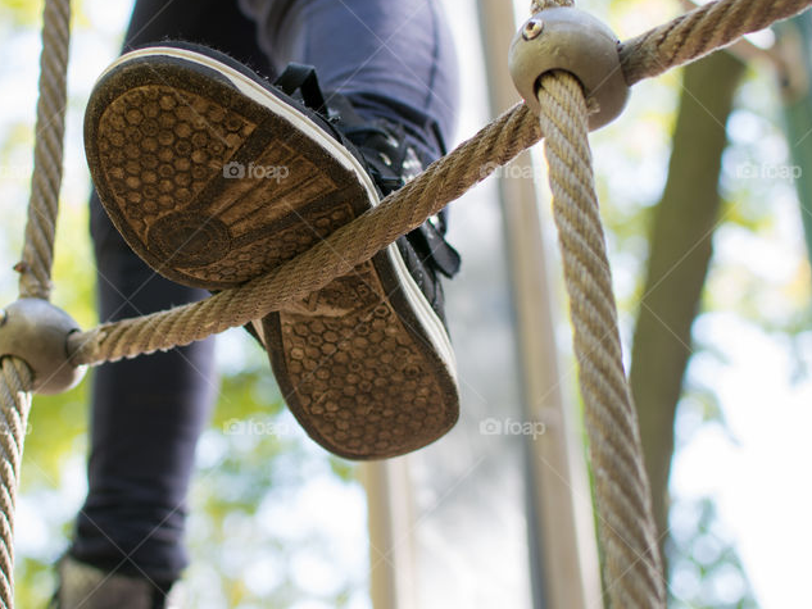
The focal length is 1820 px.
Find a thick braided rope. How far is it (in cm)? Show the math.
Position in the image: (320, 255)
Edges: (85, 363), (535, 136)
Size in pixels = sqrt((535 - 85)^2 + (363 - 136)^2) = 504 px
Real size: about 25.9 cm
Depth = focal length * real size / size in pixels = 1820 * 25.9 / 504 = 93.5 cm
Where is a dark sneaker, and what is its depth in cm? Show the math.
Position in the image: (266, 209)
Edges: (131, 55), (447, 428)
Size in pixels = sqrt((447 - 131)^2 + (428 - 55)^2) = 489 px
Real size: about 25.3 cm
Depth = focal length * real size / size in pixels = 1820 * 25.3 / 489 = 94.2 cm
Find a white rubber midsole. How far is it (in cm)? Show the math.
Position in the image: (339, 157)
Edges: (167, 46), (454, 375)
Size in pixels = sqrt((454 - 167)^2 + (375 - 46)^2) = 437 px
Real size: about 22.0 cm
Depth = focal length * real size / size in pixels = 1820 * 22.0 / 437 = 91.6 cm
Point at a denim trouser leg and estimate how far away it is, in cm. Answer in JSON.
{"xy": [180, 378], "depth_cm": 136.2}
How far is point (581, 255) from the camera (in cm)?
80.7
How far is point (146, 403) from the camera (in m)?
1.344
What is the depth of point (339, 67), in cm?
105.9
